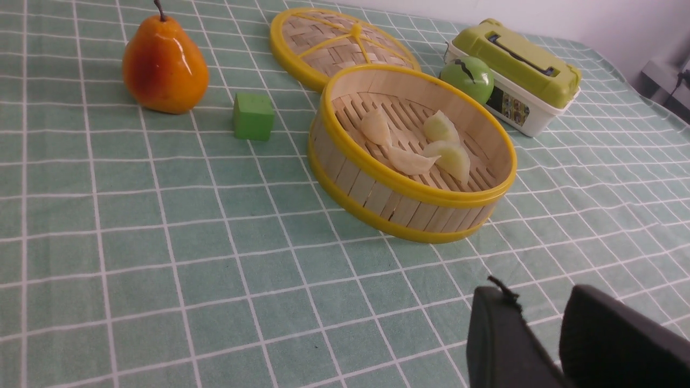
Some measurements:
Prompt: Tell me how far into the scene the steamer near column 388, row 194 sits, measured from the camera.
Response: About 45.0 cm

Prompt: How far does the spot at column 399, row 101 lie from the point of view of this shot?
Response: About 60.0 cm

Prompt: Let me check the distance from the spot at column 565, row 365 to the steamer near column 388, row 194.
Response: About 34.2 cm

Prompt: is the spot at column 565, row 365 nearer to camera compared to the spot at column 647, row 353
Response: No

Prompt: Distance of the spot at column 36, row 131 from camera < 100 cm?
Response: Yes

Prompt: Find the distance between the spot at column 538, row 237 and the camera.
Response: About 57.5 cm

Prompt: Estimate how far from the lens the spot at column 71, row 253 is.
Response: About 35.5 cm

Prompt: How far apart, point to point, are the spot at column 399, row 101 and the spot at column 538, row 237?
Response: About 23.3 cm

